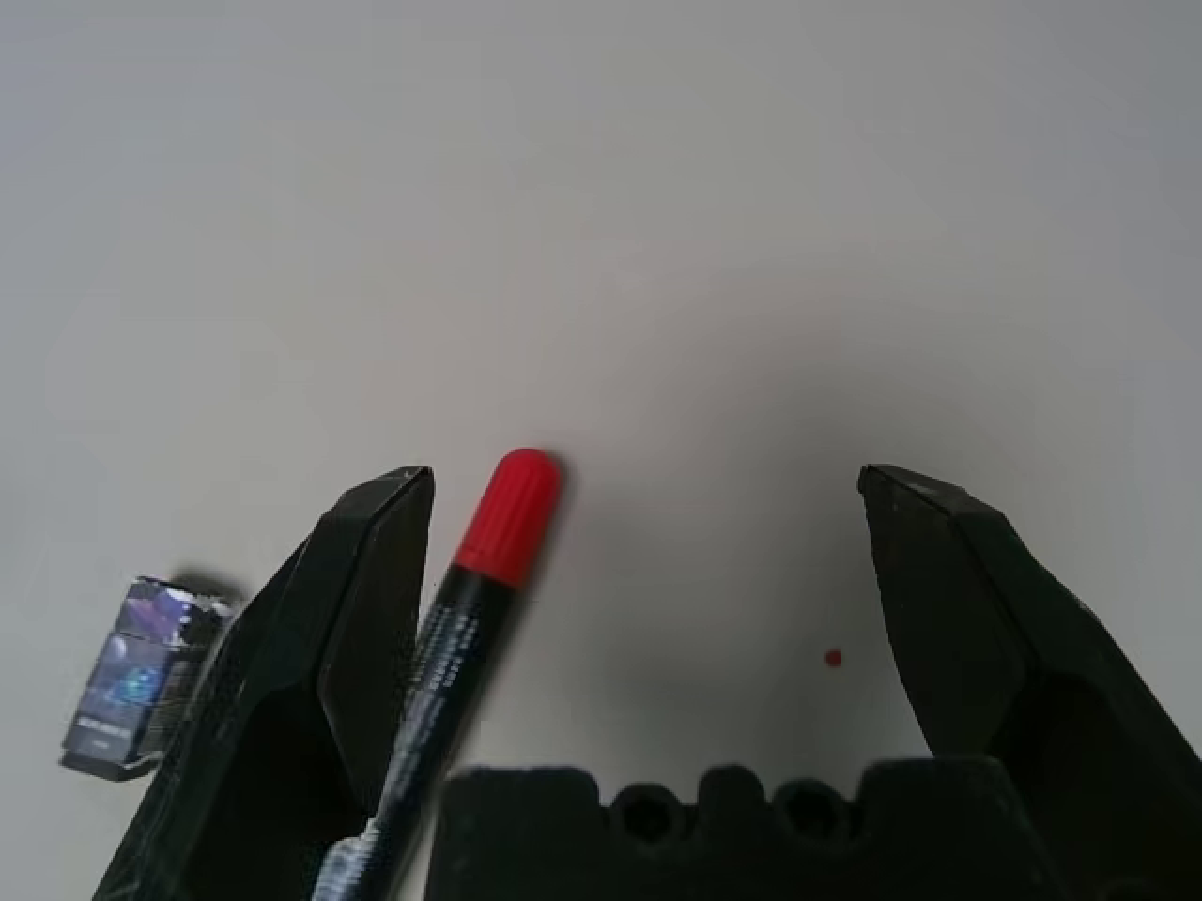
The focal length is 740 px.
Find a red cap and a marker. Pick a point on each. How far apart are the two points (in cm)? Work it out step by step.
Red cap: pixel (508, 530), depth ≈ 17.6 cm
Marker: pixel (464, 620), depth ≈ 16.9 cm
Gap in the image plane ≈ 2.2 cm
Depth gap = 17.6 - 16.9 = 0.7 cm
Distance = sqrt(gap in the image plane^2 + depth gap^2) = sqrt(2.2^2 + 0.7^2) = 2.3 cm
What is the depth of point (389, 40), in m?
0.224
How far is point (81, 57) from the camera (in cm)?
21.9
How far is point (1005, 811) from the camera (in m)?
0.057
